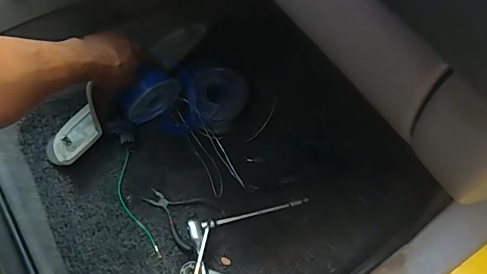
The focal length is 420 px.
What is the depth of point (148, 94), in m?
0.652
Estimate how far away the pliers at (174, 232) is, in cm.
64.5
